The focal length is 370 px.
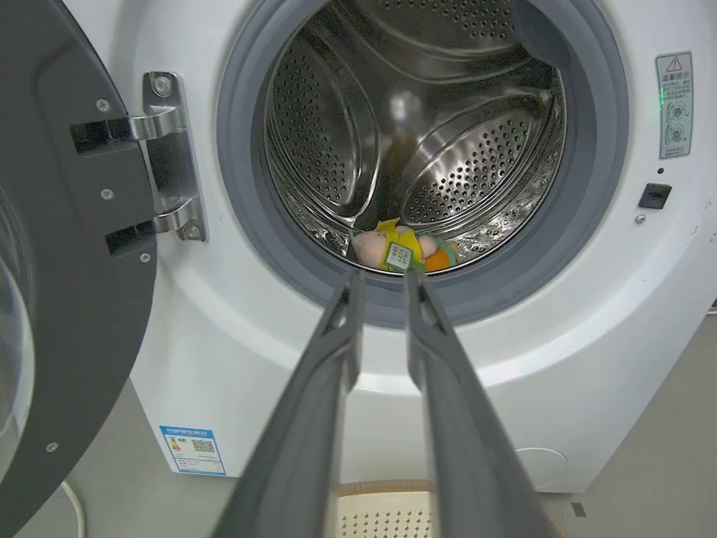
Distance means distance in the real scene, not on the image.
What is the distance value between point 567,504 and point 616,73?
0.587m

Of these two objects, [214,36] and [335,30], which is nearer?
[214,36]

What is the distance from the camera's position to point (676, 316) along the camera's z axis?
1.083 feet

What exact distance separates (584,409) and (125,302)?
1.569 feet

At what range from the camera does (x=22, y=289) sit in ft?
0.767

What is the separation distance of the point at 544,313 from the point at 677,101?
0.711 ft

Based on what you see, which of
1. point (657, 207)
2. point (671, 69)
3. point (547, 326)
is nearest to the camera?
point (671, 69)

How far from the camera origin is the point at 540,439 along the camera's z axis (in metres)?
0.443

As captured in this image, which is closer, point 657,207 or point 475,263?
point 657,207

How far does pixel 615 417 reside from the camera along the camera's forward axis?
1.357 ft

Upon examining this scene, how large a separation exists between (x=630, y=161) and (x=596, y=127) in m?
0.046

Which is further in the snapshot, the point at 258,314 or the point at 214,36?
the point at 258,314

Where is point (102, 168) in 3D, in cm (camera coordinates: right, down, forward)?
(-16.9, -6.6, 25.0)

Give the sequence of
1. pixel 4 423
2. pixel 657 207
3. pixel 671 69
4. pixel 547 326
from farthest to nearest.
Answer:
pixel 547 326 > pixel 657 207 > pixel 671 69 > pixel 4 423

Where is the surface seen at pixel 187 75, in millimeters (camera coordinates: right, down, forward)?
(-130, -147, 281)

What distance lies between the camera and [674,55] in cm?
23.6

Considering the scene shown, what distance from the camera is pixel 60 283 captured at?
9.88 inches

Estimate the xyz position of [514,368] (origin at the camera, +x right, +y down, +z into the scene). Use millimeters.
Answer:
(170, 110, 392)

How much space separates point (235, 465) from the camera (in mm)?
518

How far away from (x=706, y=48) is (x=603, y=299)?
0.739 feet

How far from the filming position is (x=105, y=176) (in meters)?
0.253

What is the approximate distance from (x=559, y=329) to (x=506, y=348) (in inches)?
2.31

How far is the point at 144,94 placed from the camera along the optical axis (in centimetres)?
28.4
